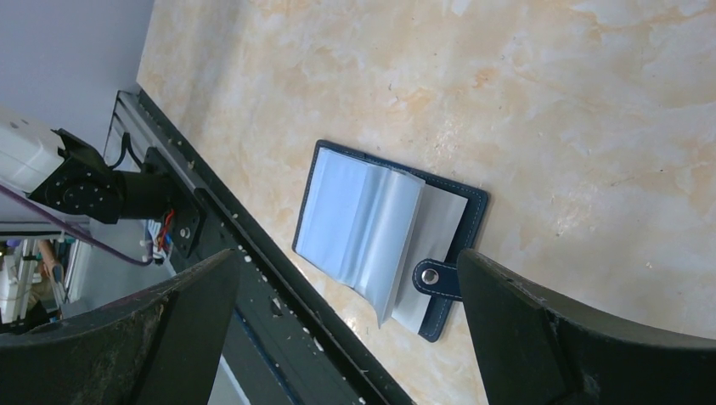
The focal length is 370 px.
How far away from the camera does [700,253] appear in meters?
0.161

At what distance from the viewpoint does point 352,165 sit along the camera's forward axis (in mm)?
284

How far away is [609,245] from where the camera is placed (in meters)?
0.183

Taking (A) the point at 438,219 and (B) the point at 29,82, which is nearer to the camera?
(A) the point at 438,219

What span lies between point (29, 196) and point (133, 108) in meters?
0.303

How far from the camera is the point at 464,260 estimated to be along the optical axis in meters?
0.142

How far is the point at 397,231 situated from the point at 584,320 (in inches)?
6.52

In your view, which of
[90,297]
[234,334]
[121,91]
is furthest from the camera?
[90,297]

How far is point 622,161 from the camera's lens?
0.181m

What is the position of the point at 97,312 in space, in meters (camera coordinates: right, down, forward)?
(-0.061, 0.026, 0.084)

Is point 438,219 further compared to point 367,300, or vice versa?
point 367,300

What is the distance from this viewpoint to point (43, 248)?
86.3 centimetres

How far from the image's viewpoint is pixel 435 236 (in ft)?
0.777

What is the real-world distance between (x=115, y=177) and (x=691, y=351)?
0.514 metres

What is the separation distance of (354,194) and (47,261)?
0.943 m

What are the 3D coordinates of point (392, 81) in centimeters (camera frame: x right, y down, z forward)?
(2.6, -9.0, 27.5)

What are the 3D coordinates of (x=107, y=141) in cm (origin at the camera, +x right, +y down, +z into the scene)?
(-48.2, -11.8, 70.1)

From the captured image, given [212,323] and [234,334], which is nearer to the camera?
[212,323]

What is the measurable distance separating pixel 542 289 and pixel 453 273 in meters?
0.114

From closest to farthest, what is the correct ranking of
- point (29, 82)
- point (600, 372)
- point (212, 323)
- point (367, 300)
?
point (600, 372) → point (212, 323) → point (367, 300) → point (29, 82)

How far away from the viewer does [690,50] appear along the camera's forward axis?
16.7 cm

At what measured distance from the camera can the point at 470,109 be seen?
0.234 m

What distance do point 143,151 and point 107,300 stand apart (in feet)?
0.959
